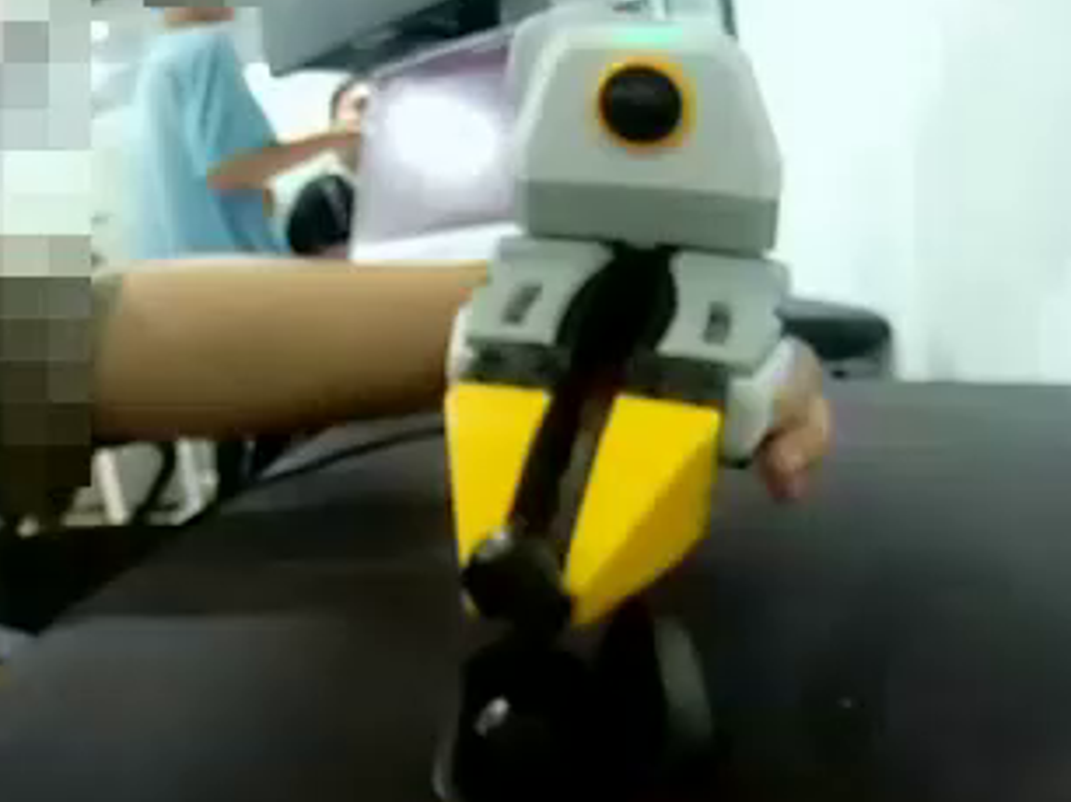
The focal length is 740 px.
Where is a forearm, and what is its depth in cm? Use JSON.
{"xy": [239, 344], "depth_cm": 30.3}
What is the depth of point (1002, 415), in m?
0.43
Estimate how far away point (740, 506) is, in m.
0.30
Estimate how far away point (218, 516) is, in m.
0.34
